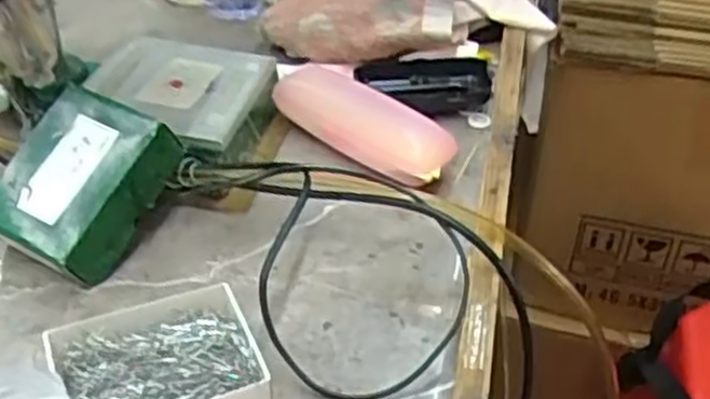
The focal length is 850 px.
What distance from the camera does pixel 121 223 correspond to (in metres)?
0.53

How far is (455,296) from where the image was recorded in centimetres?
52.6

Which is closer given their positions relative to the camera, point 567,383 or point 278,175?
point 278,175

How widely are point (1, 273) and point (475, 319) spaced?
29.5 centimetres

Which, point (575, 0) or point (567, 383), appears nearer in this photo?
point (575, 0)

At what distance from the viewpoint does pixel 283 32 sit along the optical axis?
28.89 inches

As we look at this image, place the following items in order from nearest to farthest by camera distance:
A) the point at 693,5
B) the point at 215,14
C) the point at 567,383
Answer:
1. the point at 693,5
2. the point at 215,14
3. the point at 567,383

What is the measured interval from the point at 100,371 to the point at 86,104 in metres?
0.20

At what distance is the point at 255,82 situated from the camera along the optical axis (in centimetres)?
63.5

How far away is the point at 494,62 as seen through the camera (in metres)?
0.71

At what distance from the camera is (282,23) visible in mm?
727

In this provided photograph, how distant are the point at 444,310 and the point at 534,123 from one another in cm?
34.7

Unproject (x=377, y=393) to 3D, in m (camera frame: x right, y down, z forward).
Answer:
(0.012, 0.107, 0.463)

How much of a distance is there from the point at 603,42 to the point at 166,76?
1.198ft

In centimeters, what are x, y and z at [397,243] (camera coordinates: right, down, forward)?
(2.9, 2.9, 56.7)

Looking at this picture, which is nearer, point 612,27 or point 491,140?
point 491,140

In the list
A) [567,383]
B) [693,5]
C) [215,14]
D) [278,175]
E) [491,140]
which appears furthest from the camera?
[567,383]

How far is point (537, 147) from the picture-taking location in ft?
2.73

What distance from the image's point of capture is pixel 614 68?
734 millimetres

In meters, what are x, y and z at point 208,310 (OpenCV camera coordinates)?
(-0.082, 0.062, 0.476)

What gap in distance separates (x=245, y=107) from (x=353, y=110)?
7.7cm

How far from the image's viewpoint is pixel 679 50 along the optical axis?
717 millimetres

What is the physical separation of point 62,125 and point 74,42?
26.3 cm
